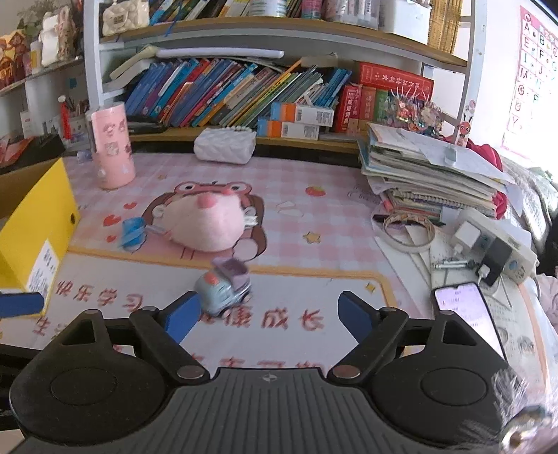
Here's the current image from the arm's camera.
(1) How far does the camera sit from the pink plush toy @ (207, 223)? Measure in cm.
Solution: About 28.5 centimeters.
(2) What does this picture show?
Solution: A black gripper reaches over a table with a pink patterned cloth, holding a pink plush item and other small objects, with a shelf of books behind it.
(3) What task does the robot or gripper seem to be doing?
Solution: Reaching for a small object on the table
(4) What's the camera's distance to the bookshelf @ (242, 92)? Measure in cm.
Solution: The camera is 60.1 centimeters from the bookshelf @ (242, 92).
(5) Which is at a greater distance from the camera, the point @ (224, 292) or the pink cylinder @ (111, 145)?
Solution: It's the pink cylinder.
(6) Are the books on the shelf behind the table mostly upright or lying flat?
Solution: Upright
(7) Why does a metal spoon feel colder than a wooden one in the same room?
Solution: Metal conducts heat away from your hand faster than wood does.
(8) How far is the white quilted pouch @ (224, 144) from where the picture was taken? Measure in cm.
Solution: Close to 52.1 centimeters.
